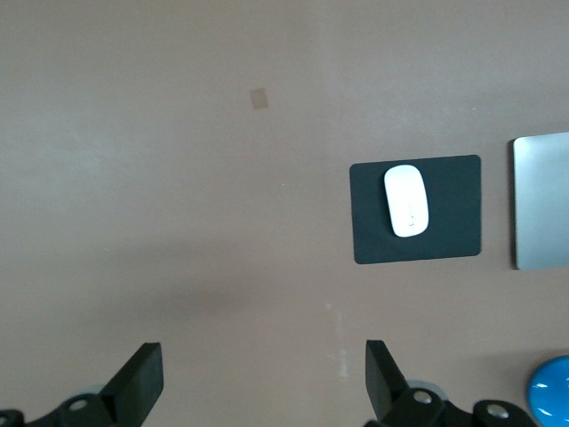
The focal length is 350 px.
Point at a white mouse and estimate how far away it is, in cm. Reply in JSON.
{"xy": [406, 201], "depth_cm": 52.9}
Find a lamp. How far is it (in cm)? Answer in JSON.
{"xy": [551, 391], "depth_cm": 57.8}
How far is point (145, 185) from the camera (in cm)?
54.6
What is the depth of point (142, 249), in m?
0.56
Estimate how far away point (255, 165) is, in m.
0.54
